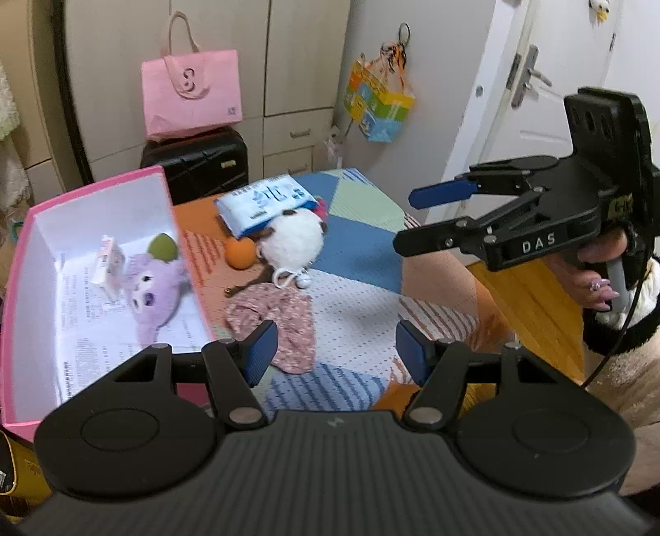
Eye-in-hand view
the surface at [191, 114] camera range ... 80.9cm
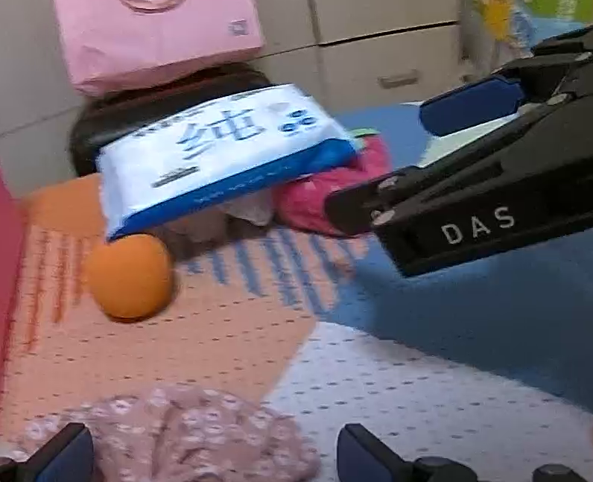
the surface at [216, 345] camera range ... 23.4cm
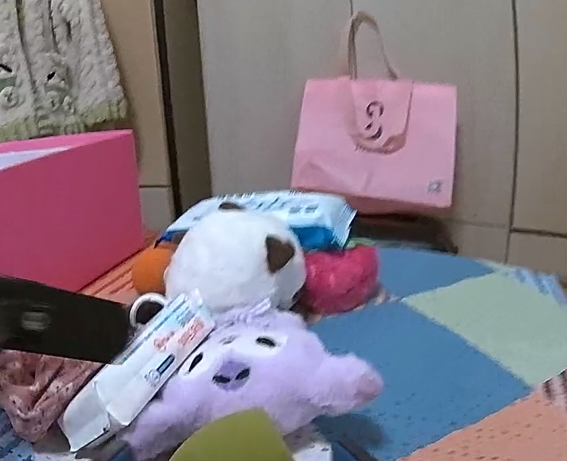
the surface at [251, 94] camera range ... 112.7cm
